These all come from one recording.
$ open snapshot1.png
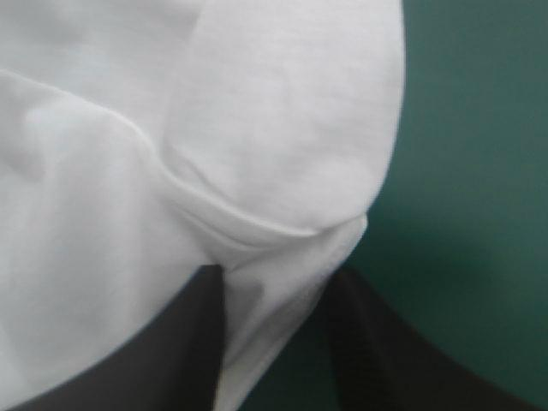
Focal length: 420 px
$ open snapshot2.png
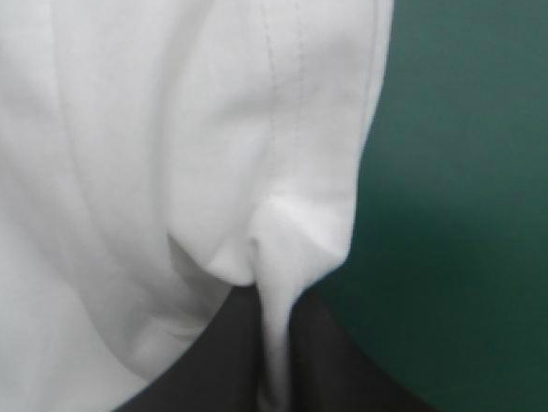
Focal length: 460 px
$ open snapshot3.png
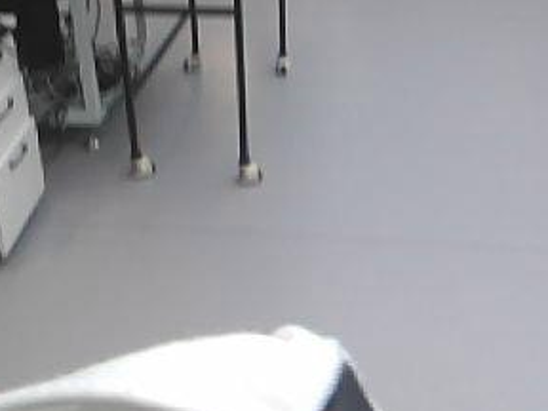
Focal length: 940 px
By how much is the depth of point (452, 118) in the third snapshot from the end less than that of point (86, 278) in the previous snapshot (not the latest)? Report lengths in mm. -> 29mm
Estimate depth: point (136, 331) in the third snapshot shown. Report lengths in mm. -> 2308mm
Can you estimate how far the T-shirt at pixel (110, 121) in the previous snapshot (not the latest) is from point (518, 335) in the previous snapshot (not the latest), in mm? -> 129mm
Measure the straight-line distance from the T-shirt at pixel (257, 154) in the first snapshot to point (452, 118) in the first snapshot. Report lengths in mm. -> 52mm
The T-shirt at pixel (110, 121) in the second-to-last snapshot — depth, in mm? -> 124mm
